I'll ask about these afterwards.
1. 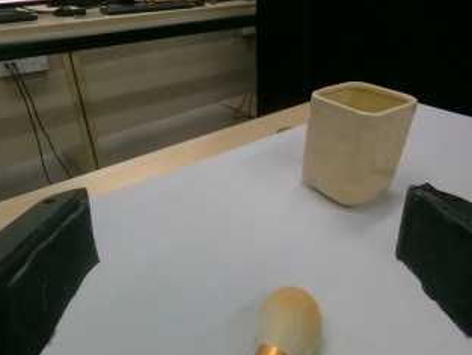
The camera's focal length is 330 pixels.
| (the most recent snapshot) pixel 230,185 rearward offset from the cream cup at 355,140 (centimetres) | 8 |
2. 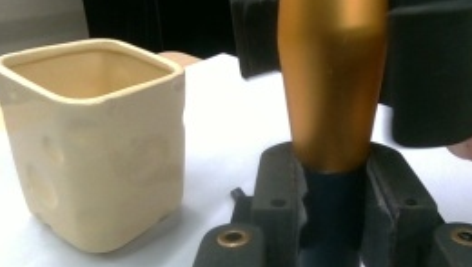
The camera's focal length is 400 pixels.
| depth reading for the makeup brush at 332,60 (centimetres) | 7 |
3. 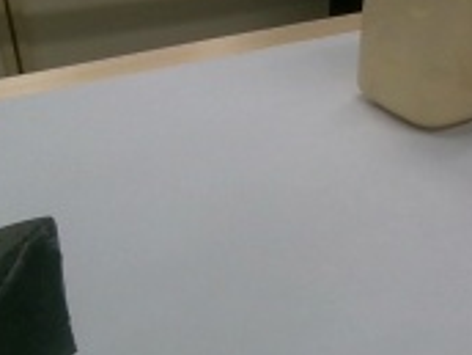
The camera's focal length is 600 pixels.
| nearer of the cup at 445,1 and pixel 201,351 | pixel 201,351 |
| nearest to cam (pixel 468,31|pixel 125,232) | pixel 125,232 |
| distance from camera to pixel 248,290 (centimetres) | 24 |
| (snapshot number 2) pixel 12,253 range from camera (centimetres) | 25 |
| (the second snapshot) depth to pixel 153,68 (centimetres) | 26 |
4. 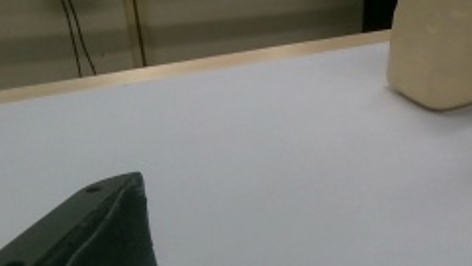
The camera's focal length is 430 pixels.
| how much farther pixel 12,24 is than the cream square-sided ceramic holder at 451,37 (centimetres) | 102 |
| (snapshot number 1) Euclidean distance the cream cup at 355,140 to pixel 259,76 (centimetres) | 123 |
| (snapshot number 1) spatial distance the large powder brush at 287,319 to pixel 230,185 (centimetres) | 21 |
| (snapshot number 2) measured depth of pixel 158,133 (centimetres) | 24 |
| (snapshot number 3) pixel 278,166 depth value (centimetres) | 33 |
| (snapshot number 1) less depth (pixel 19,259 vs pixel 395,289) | pixel 19,259 |
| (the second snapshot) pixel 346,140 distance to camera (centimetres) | 7 |
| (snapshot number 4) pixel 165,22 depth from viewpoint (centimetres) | 155 |
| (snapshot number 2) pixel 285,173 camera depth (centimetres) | 8 |
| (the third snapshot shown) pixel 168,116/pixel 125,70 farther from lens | pixel 125,70 |
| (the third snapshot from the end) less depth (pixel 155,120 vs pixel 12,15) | pixel 155,120 |
